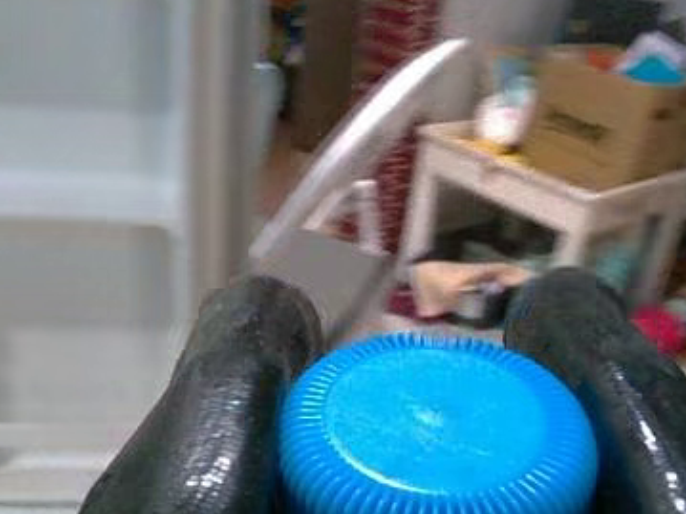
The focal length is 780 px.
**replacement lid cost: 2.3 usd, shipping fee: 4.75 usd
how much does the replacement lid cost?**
the replacement lid costs 2.3 usd.

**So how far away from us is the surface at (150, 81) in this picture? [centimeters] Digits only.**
63.0

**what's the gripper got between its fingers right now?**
it's got something with a bright blue, ridged top between its two black fingers.

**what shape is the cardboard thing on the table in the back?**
it's boxy, with flat sides and straight edges.

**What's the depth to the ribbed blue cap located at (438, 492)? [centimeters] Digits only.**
6.1

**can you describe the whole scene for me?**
it's a blurry, cluttered indoor space with a pale panel-like surface on the left and a light-colored table on the right with stuff piled on and under it. two shiny dark gripper fingers reach in from the bottom around an object, and there's a patterned red area in the background.

